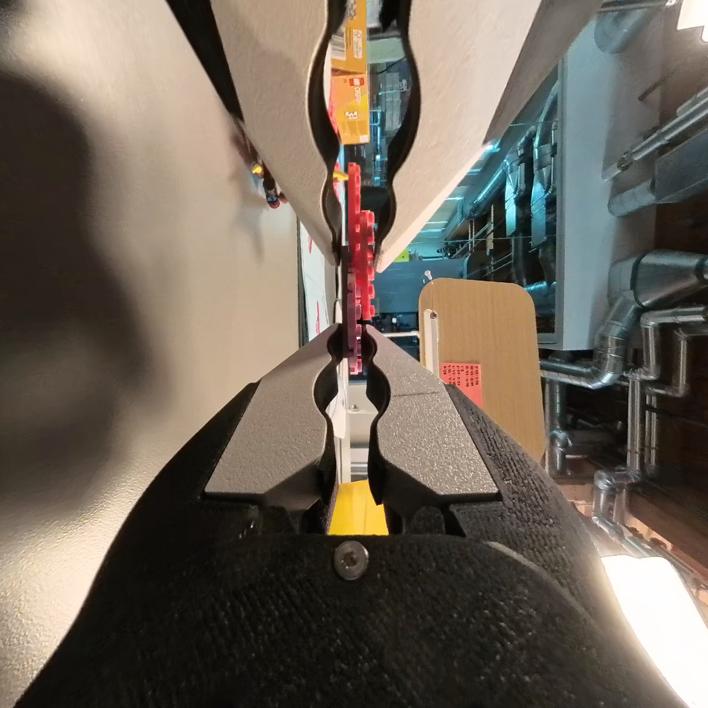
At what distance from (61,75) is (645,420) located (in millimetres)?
3658

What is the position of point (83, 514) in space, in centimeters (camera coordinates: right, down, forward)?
(-6.7, 4.0, 7.3)

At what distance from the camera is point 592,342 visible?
8.850 feet

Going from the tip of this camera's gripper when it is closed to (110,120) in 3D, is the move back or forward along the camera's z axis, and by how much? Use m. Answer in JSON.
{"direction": "back", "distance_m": 0.070}

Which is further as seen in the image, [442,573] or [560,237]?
[560,237]

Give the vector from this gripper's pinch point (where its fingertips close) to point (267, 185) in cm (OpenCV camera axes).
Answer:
(-5.1, -8.6, 2.3)

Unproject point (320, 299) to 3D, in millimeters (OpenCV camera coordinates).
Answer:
(-40, -65, 356)

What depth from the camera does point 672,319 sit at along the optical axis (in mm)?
2102

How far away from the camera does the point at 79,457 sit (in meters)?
0.073

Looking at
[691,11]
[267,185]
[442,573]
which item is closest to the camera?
[442,573]

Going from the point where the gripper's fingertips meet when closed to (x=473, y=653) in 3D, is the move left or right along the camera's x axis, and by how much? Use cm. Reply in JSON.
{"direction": "right", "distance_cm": 1.7}

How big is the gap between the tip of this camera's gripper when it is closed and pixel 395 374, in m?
0.058

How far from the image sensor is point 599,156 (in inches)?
101.14

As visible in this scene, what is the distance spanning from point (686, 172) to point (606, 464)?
99.89 inches

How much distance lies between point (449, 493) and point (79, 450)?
8.9 centimetres

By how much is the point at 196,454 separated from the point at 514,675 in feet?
0.233

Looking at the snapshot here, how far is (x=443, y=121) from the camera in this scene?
0.074 meters

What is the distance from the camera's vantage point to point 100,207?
0.080 m

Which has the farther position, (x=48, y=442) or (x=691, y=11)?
(x=691, y=11)

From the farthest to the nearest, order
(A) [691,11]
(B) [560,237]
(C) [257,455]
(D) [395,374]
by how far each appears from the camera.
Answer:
(B) [560,237] → (A) [691,11] → (D) [395,374] → (C) [257,455]

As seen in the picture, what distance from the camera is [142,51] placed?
9.5cm

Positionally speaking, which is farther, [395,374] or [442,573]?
[395,374]

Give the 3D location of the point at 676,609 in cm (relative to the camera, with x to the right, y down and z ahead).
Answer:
(59.7, 47.3, 55.0)

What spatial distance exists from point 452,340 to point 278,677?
1.729ft

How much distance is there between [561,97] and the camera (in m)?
2.585

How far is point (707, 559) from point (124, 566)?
335.6cm

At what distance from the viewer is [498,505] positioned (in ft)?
0.204
